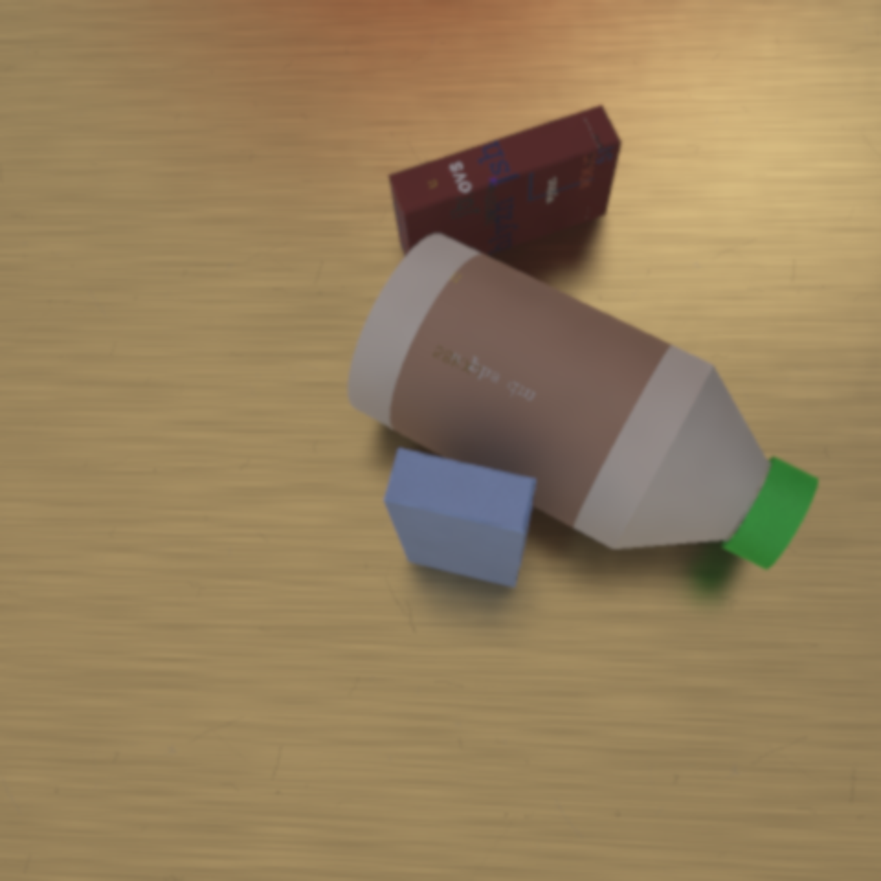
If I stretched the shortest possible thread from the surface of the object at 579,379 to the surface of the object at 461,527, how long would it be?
Approximately 6 millimetres.

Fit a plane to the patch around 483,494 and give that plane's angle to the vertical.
Approximately 90 deg.

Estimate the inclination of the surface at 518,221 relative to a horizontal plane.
Approximately 90 deg.

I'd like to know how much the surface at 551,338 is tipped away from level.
Approximately 9 deg.

